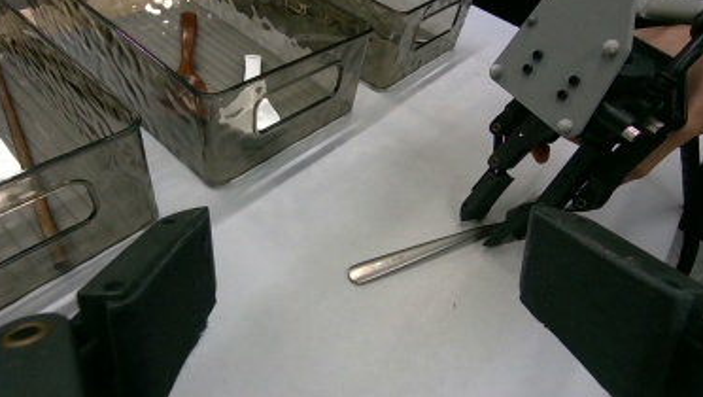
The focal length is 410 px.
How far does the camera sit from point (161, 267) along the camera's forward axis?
7.3 cm

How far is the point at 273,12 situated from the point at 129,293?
35.7 cm

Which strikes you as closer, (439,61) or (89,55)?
(89,55)

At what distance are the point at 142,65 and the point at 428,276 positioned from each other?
0.727 ft

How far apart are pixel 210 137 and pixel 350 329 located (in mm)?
138

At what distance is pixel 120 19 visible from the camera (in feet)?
1.267

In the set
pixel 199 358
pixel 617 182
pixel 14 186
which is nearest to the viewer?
pixel 14 186

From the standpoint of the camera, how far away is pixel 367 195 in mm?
298

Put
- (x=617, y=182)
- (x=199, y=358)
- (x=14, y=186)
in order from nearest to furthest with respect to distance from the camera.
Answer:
(x=14, y=186)
(x=199, y=358)
(x=617, y=182)

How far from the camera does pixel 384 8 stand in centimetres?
33.5

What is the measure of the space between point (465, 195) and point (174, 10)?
34.7cm

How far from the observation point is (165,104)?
0.255 meters

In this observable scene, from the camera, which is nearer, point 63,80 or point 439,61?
point 63,80

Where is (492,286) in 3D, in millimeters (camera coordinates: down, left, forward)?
(56, -90, 266)

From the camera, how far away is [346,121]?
35.0 centimetres

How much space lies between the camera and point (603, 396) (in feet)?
0.758

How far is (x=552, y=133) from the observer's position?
0.240 metres

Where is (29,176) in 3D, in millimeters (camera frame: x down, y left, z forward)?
(-9, 135, 165)

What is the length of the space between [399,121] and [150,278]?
1.032ft

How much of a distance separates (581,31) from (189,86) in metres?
0.198

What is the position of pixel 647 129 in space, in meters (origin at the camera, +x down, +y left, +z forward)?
(-0.034, -0.145, 0.205)

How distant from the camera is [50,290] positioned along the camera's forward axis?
0.209 metres

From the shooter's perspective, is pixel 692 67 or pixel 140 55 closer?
pixel 692 67
